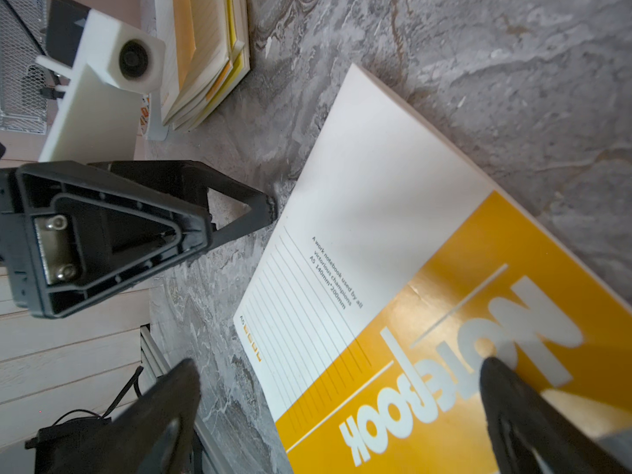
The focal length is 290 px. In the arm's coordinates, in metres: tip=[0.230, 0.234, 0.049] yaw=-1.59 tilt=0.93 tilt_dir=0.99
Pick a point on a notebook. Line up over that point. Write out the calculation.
Notebook: at (409, 277)
Where the gripper would land: (414, 341)
Error right in the picture ≈ -0.002 m
Error up in the picture ≈ 0.024 m
Picture right, in the arm's axes = (cos(yaw), sin(yaw)) = (cos(-1.59), sin(-1.59)) = (-0.019, -1.000)
Picture up, in the arm's axes = (-sin(yaw), cos(yaw)) = (1.000, -0.019)
Move = error right × picture right + error up × picture up = -0.002 × (-0.019, -1.000) + 0.024 × (1.000, -0.019) = (0.024, 0.002) m
Target = tip + move = (0.230, 0.234) + (0.024, 0.002) = (0.254, 0.236) m
Length of the move = √(0.024² + 0.002²) = 0.024 m
Lined up before the move (within 0.02 m)? 0.024 ≥ 0.02, so no
